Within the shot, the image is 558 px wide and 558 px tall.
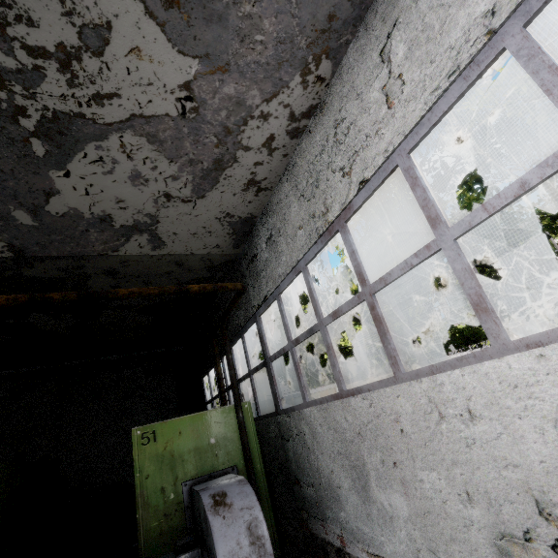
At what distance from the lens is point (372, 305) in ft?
13.7

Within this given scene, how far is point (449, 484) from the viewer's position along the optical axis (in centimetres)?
324

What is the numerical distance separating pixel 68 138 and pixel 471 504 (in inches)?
262

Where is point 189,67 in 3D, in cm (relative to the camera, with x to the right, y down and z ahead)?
(-116, -273, 404)

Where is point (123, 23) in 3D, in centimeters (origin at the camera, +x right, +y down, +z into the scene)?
(-172, -282, 347)

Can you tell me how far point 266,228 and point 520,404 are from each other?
5.43 metres

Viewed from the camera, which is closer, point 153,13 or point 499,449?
point 499,449

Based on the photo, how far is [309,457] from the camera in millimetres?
5801

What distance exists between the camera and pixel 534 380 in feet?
8.27

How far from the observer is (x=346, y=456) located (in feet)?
15.7

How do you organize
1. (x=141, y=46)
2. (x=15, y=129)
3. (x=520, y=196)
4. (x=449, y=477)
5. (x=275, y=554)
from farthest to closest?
(x=275, y=554), (x=15, y=129), (x=141, y=46), (x=449, y=477), (x=520, y=196)

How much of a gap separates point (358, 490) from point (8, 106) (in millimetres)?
7044

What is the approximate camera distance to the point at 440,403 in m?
3.29

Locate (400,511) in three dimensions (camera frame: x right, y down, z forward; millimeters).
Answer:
(1526, 2916, 3854)

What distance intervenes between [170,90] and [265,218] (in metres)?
3.25

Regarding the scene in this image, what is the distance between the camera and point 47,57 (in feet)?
11.7

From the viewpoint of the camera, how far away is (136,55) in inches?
148

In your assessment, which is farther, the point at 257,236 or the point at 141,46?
the point at 257,236

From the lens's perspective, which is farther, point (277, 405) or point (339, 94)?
point (277, 405)

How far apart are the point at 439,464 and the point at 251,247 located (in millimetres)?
5890

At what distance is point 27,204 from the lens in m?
5.35

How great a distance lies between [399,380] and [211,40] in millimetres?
4767

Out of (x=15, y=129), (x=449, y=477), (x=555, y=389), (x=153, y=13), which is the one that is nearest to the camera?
(x=555, y=389)
